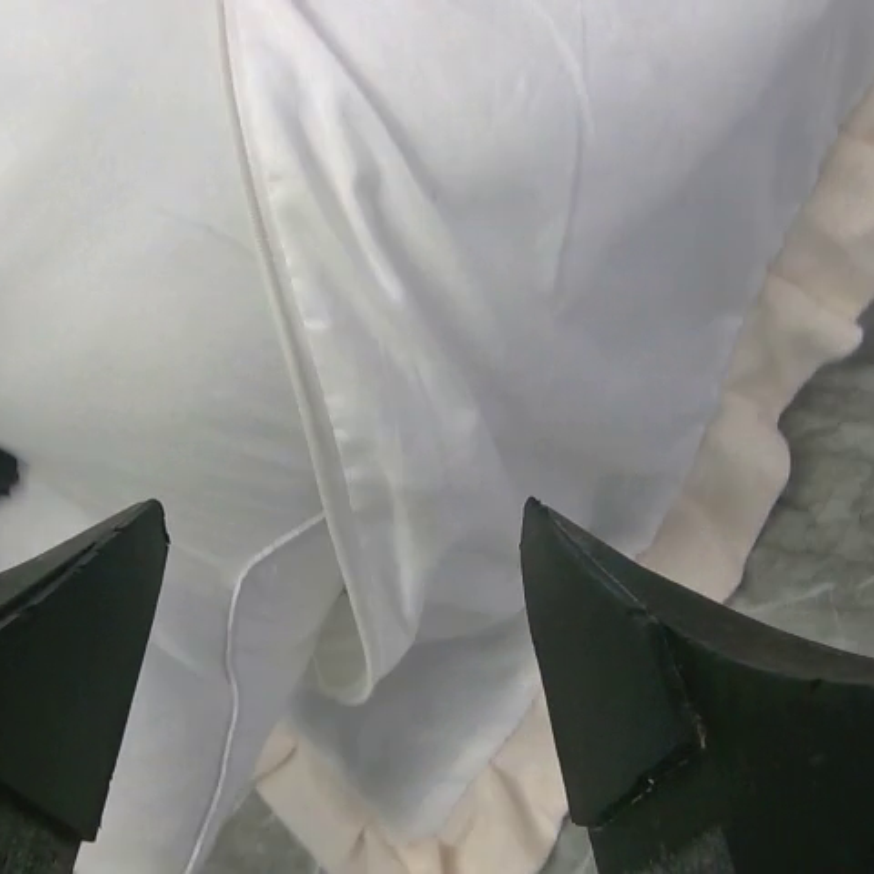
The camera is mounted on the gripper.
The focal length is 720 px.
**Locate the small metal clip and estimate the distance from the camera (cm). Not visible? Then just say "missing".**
missing

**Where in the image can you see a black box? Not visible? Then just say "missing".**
missing

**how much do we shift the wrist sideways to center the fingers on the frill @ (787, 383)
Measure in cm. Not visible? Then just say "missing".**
17.5 cm to the right

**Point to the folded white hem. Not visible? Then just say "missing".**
(368, 638)

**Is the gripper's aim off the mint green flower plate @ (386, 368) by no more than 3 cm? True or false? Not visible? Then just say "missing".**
missing

